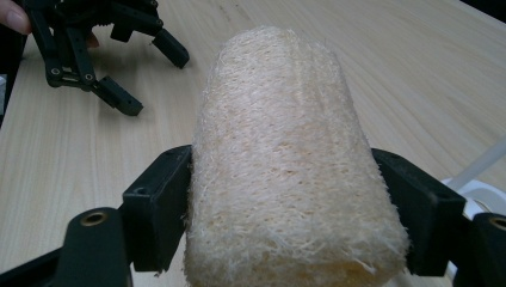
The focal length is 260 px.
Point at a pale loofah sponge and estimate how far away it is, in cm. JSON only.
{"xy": [294, 224], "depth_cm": 5.9}
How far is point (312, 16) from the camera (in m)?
0.366
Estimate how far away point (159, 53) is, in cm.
32.2
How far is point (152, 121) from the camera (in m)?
0.251
